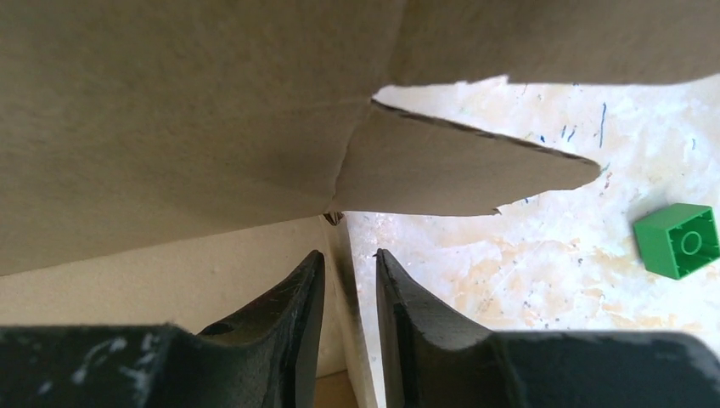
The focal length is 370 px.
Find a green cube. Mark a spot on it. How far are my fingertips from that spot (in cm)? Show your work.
Where the fingertips would meet: pixel (350, 257), depth ≈ 14.9 cm
Green cube: pixel (676, 233), depth ≈ 20.1 cm
Ahead = object depth - fingertip depth = 20.1 - 14.9 = 5.2 cm
Right of the fingertips ≈ 17.9 cm
Down from the fingertips ≈ -0.6 cm
Straight-line distance = √(ahead² + right² + down²) = √(5.2² + 17.9² + (-0.6)²) = 18.6 cm
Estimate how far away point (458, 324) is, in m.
0.078
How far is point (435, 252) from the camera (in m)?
0.195
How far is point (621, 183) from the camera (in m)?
0.212
